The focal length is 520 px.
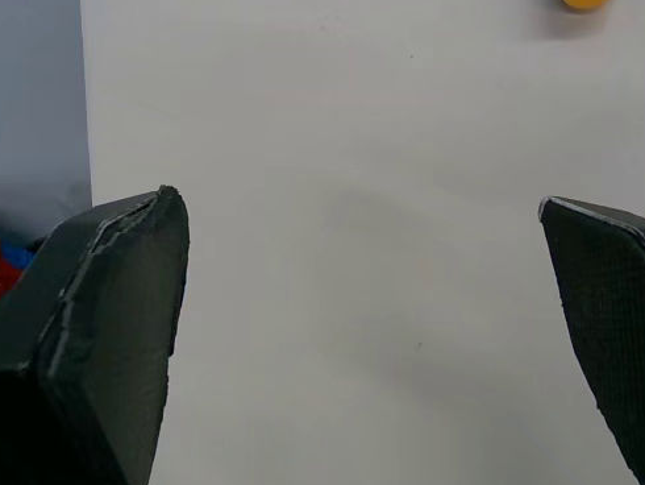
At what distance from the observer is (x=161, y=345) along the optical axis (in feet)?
0.266

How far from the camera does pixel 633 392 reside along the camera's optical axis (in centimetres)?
7.0

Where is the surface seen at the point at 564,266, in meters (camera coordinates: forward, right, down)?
(0.090, 0.043, 0.004)

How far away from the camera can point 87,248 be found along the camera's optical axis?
0.067m

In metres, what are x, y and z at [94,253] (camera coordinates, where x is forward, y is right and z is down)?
(0.066, -0.028, 0.001)

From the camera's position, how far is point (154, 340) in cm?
7.8

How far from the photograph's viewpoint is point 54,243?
0.228 feet

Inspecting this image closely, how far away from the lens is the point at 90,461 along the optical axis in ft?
0.207

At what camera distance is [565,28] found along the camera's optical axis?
18.3 cm

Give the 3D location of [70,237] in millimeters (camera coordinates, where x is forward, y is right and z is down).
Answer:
(70, -33, -1)

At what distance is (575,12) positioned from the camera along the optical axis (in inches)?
7.25

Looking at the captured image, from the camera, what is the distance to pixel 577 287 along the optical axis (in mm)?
85
